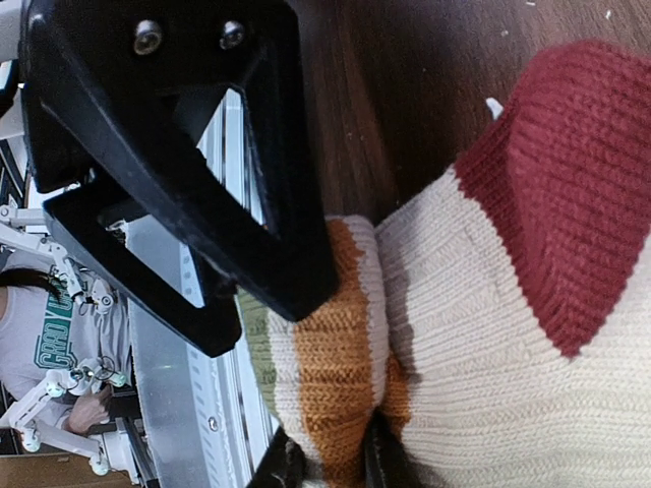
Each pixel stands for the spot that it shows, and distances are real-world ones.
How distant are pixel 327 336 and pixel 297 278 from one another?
0.047 ft

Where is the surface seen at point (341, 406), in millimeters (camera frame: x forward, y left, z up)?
(67, -2, -34)

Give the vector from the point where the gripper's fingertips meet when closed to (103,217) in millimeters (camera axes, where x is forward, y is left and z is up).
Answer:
(4, 75, 63)

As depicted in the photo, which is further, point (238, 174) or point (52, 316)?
point (52, 316)

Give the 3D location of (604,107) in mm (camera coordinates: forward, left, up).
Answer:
(33, -36, 18)

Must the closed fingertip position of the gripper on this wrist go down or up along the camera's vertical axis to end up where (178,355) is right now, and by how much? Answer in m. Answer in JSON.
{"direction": "down", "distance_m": 0.039}

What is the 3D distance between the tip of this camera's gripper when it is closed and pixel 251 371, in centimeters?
7.7

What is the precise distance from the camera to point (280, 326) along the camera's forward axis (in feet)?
0.242

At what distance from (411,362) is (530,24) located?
0.082 meters

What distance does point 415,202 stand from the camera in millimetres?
79

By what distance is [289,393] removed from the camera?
7.0 cm

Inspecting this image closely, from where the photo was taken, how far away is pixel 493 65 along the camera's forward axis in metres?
0.067

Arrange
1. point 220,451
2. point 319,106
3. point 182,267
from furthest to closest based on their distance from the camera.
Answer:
point 182,267, point 220,451, point 319,106

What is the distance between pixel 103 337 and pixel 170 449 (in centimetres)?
75.4

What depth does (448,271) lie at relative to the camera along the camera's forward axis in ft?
0.222

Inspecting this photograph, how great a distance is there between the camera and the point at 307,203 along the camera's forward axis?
72 mm

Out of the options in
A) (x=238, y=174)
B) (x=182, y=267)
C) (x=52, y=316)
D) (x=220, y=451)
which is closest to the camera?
(x=238, y=174)

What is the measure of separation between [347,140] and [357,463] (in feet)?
0.298

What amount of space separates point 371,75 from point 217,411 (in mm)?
198

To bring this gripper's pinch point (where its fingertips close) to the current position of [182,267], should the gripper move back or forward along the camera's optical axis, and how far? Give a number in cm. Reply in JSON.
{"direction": "forward", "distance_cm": 15.2}

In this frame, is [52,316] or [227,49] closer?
[227,49]

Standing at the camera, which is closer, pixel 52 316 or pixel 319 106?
pixel 319 106

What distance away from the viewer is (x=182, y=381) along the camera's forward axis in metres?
0.252

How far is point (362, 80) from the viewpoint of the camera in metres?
0.100

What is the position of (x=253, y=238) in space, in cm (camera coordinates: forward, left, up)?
(6.2, 1.4, 0.1)

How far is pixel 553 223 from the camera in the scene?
1.73 inches

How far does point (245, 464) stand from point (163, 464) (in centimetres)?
38.3
